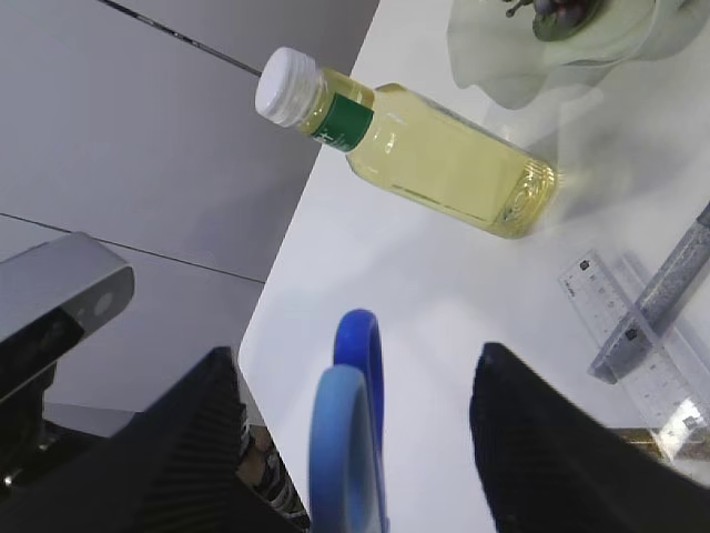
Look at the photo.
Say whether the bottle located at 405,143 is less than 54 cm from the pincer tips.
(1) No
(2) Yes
2
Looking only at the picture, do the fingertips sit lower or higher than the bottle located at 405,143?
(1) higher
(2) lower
2
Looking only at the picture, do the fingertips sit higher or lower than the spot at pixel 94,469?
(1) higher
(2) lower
1
